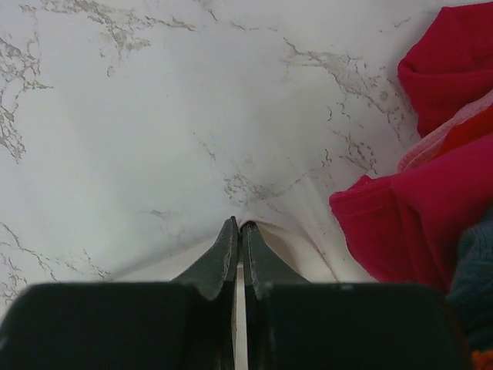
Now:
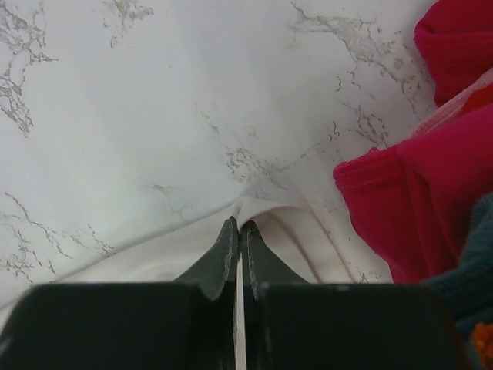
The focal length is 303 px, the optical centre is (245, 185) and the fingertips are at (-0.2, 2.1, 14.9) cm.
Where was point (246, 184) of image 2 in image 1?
[243, 209]
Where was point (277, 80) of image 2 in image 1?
[272, 110]
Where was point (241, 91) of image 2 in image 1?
[237, 120]
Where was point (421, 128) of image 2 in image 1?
[407, 156]
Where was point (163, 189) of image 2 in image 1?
[161, 214]
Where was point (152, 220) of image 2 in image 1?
[149, 245]
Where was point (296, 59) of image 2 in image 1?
[289, 91]
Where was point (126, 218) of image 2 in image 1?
[123, 243]
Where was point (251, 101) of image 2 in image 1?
[247, 129]
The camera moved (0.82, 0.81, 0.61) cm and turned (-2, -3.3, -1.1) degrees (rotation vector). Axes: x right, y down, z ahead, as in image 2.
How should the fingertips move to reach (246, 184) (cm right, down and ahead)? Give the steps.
Match in image 1: (243, 209)
Lens distortion: small
With the camera's turn undone = (243, 209) rotated by (2, 3.3, 1.1) degrees = (260, 199)
Shift in y = 199 - 184 = 15 px
Pixels from centre = 199 - 185 = 14 px
Depth = (focal length * move down - pixels from centre * move ahead) / shift = (303 * 0.81 - 14 * 0.61) / 15 = (245.43 - 8.54) / 15 = 236.89 / 15 = 15.8 cm
Right of the camera = (x - centre x) * depth / focal length = (246 - 245) * 15.8 / 303 = 0.1 cm
Down from the camera = (y - centre y) * depth / focal length = (184 - 185) * 15.8 / 303 = -0.1 cm
Offset = (right, down, depth) - fingertips = (0.1, -0.1, 15.8) - (-0.2, 2.1, 14.9) = (0.3, -2.2, 0.9) cm
Between the fingers? no
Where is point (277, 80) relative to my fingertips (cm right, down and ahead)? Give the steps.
Match in image 1: (272, 110)
Lens distortion: small
With the camera's turn undone = (272, 110) rotated by (2, 3.3, 1.1) degrees = (292, 99)
Shift in y = 99 - 80 = 19 px
Pixels from centre = 99 - 185 = -86 px
Depth = (focal length * move down - pixels from centre * move ahead) / shift = (303 * 0.81 - (-86) * 0.61) / 19 = (245.43 - (-52.46)) / 19 = 297.89 / 19 = 15.7 cm
Right of the camera = (x - centre x) * depth / focal length = (277 - 245) * 15.7 / 303 = 1.7 cm
Down from the camera = (y - centre y) * depth / focal length = (80 - 185) * 15.7 / 303 = -5.4 cm
Offset = (right, down, depth) - fingertips = (1.7, -5.4, 15.7) - (-0.2, 2.1, 14.9) = (1.9, -7.5, 0.8) cm
Between the fingers? no
